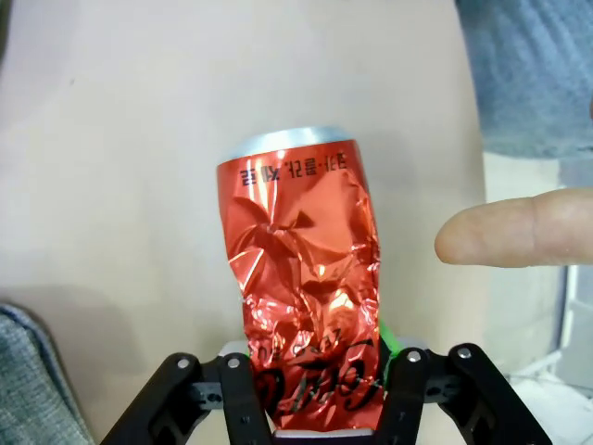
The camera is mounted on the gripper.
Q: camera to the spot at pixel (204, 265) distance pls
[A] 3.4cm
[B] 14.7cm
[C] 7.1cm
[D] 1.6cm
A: B
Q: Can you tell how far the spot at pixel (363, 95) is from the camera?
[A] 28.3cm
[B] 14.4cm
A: B
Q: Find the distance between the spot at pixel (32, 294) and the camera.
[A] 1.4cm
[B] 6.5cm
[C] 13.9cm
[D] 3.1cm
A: C
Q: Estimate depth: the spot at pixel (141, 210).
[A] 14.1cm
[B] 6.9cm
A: A
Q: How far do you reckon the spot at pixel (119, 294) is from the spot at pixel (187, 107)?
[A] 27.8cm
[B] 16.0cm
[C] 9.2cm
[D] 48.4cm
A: C
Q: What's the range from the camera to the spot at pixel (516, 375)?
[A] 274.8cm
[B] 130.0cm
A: B
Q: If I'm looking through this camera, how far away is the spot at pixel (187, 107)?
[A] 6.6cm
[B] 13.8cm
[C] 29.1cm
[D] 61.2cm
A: B
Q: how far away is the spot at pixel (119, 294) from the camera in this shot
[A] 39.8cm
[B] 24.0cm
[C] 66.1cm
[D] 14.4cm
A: D
